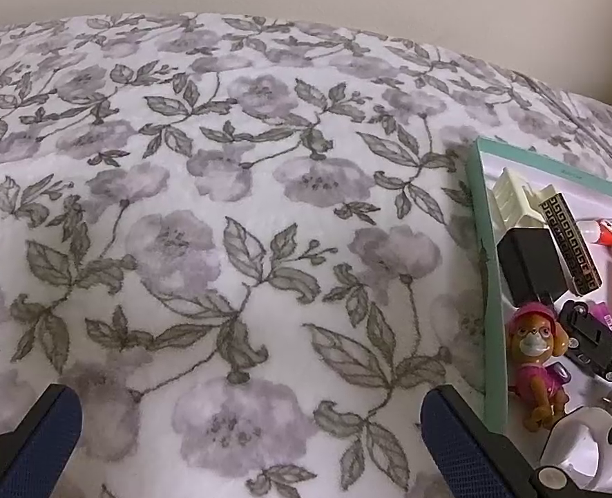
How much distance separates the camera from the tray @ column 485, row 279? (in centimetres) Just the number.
28.0
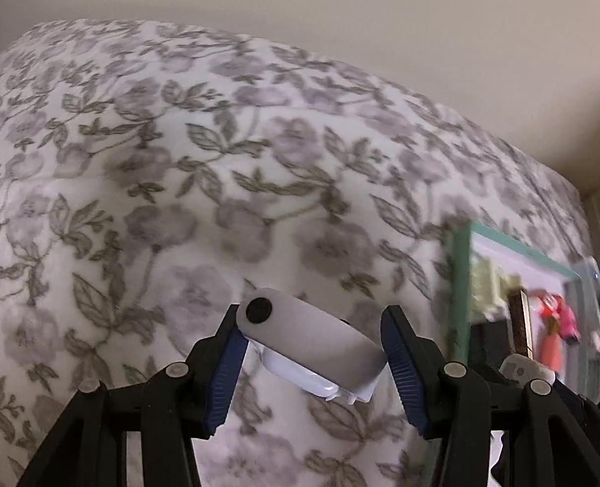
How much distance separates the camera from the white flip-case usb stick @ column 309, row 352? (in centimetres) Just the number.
8.6
